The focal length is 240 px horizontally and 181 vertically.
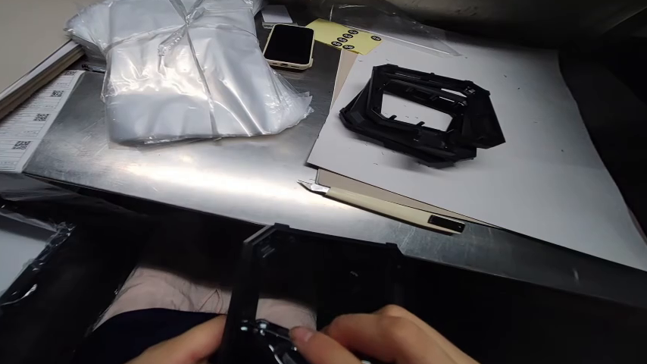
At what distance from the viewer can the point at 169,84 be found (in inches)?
9.02

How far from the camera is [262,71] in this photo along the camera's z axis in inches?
10.97

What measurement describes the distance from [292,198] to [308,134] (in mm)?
107

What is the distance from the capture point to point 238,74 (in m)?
0.260

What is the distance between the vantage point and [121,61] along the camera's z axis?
0.671ft

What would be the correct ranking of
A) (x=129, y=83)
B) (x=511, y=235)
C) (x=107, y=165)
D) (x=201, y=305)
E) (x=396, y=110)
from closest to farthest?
(x=107, y=165)
(x=129, y=83)
(x=511, y=235)
(x=396, y=110)
(x=201, y=305)

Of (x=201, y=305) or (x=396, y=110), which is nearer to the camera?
(x=396, y=110)

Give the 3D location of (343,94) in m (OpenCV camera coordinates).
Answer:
(0.030, -0.161, 0.346)

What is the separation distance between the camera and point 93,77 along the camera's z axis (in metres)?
0.219

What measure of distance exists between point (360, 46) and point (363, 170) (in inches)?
12.41

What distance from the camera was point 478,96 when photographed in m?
0.365

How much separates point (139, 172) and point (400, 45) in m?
0.502

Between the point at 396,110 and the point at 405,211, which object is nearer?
the point at 405,211

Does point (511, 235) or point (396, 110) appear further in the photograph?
point (396, 110)

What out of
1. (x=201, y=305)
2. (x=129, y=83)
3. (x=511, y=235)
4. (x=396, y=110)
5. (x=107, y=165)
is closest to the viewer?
(x=107, y=165)

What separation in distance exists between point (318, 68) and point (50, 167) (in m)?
0.395

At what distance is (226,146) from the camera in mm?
250

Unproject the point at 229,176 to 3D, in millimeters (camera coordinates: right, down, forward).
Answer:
(-92, -5, 235)

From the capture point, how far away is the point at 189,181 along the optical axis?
216 mm

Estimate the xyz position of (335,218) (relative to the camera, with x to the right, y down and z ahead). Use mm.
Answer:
(9, 45, 261)

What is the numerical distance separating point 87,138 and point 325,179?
0.884 ft

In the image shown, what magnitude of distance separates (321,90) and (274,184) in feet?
0.671

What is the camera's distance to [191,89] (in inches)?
9.37
